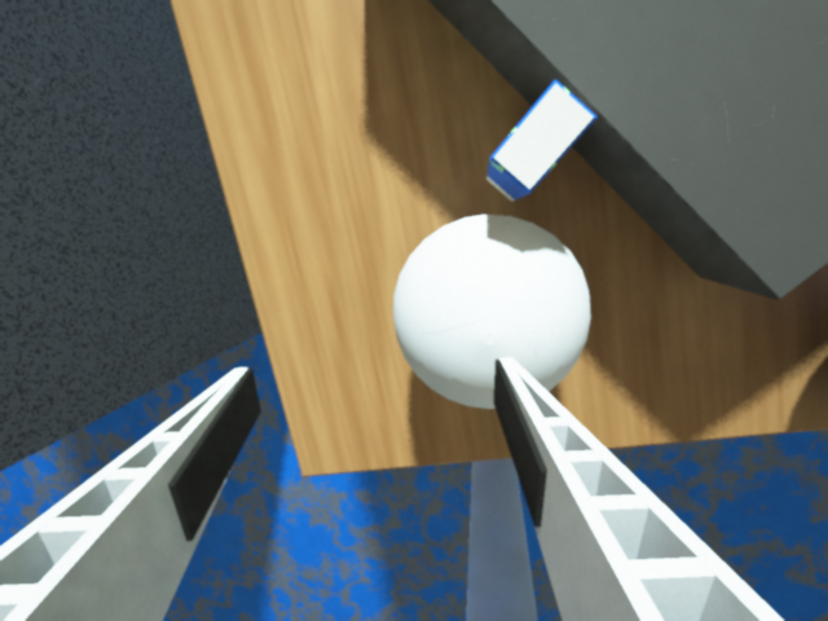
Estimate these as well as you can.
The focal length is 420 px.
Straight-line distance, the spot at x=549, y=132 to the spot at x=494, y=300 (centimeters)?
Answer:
roughly 4.4 cm
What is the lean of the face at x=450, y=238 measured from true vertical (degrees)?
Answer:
roughly 28 degrees
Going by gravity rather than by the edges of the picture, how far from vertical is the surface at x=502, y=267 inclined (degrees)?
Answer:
roughly 54 degrees
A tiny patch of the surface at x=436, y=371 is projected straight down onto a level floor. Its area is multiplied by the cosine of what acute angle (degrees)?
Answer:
roughly 39 degrees
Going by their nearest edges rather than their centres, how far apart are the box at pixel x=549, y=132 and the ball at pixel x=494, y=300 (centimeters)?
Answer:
roughly 0.6 cm
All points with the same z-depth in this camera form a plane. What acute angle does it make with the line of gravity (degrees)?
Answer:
roughly 74 degrees
